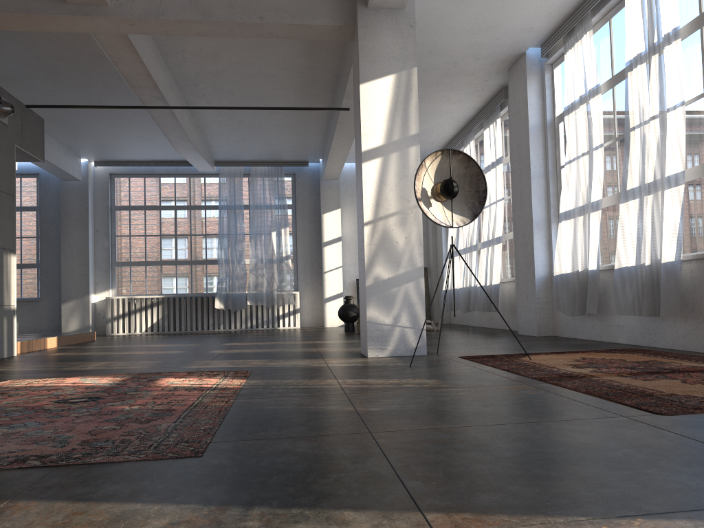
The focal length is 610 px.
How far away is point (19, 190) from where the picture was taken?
45.4 feet

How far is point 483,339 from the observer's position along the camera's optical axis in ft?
26.6

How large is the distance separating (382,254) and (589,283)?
2.62 m

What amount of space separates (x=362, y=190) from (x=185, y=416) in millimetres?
3499

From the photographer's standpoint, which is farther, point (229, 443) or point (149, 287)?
point (149, 287)

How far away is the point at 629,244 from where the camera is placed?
20.4 feet

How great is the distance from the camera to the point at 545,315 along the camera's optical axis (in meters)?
8.37

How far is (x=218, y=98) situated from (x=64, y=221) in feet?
19.5

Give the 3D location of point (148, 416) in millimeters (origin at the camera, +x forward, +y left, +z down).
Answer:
(2937, 1108, 674)

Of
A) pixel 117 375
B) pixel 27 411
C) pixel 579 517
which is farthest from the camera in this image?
pixel 117 375

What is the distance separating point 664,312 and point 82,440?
15.9ft

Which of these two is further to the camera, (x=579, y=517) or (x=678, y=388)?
(x=678, y=388)

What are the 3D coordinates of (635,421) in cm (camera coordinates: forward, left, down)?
(252, -107, 59)

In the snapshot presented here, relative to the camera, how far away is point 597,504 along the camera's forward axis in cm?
152

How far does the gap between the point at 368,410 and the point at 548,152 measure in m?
6.40

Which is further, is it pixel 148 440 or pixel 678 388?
pixel 678 388

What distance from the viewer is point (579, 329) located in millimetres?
7612

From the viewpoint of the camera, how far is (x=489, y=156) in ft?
35.7

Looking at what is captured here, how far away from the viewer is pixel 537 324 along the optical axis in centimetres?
834

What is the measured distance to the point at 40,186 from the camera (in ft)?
45.7

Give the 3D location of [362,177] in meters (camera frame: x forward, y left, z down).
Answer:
(5.98, 0.15, -0.98)

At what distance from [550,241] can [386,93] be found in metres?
3.55

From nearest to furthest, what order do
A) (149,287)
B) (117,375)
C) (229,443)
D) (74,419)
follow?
(229,443) < (74,419) < (117,375) < (149,287)
